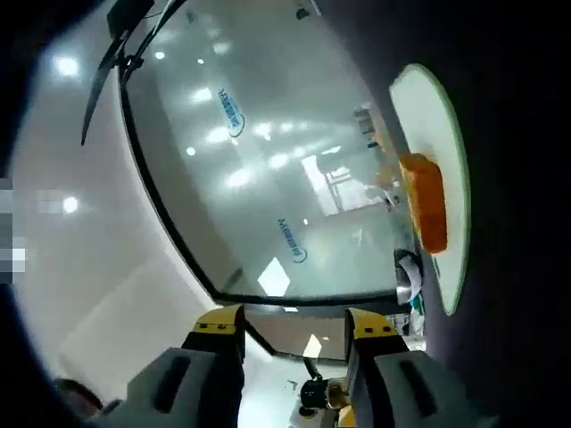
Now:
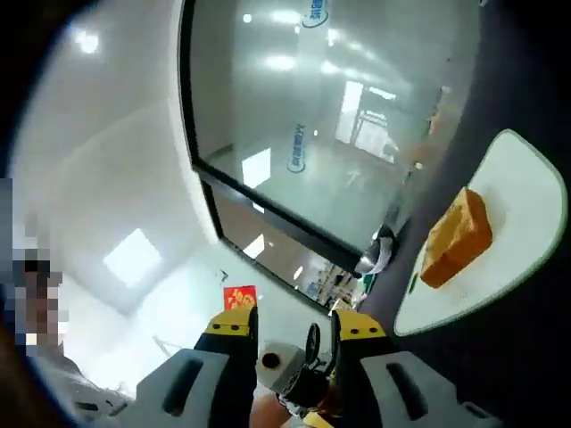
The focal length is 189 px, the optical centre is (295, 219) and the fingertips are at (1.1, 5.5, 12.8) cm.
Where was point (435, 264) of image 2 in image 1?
[422, 232]
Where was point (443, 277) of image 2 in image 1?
[441, 234]
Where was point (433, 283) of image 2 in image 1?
[438, 247]
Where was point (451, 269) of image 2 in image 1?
[439, 222]
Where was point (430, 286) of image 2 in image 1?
[440, 251]
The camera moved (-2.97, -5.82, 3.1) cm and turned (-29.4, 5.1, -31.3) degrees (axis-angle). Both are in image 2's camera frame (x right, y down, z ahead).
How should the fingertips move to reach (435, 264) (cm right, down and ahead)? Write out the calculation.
Same point in image 1: (422, 232)
Lens distortion: large, but it has little effect on this depth
With the camera's turn undone = (422, 232) rotated by (29.4, -5.1, 31.3) degrees = (402, 197)
Parallax in y = 197 - 264 = -67 px
Pixels from centre = 197 - 219 = -22 px
Depth = (focal length · move down - pixels from centre · move ahead) / parallax = (189 · (-5.82) - (-22) · 3.1) / (-67) = (-1099.98 - (-68.2)) / (-67) = -1031.78 / (-67) = 15.4 cm
Right of the camera ≈ 14.6 cm
Down from the camera ≈ 4.7 cm
Offset = (right, down, depth) - fingertips = (14.6, 4.7, 15.4) - (1.1, 5.5, 12.8) = (13.5, -0.8, 2.6) cm
Would closing now pinch that exact spot? no
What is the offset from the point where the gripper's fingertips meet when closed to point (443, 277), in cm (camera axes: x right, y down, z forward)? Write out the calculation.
Same point in image 1: (441, 234)
Lens distortion: large, but it has little effect on this depth
With the camera's turn undone = (441, 234) rotated by (29.4, -5.1, 31.3) degrees = (413, 208)
Parallax in y = 208 - 277 = -69 px
Pixels from centre = 208 - 219 = -11 px
Depth = (focal length · move down - pixels from centre · move ahead) / parallax = (189 · (-5.82) - (-11) · 3.1) / (-69) = (-1099.98 - (-34.1)) / (-69) = -1065.88 / (-69) = 15.4 cm
Right of the camera ≈ 16.3 cm
Down from the camera ≈ 6.5 cm
Offset = (right, down, depth) - fingertips = (16.3, 6.5, 15.4) - (1.1, 5.5, 12.8) = (15.2, 1.0, 2.6) cm
Would closing now pinch that exact spot? no
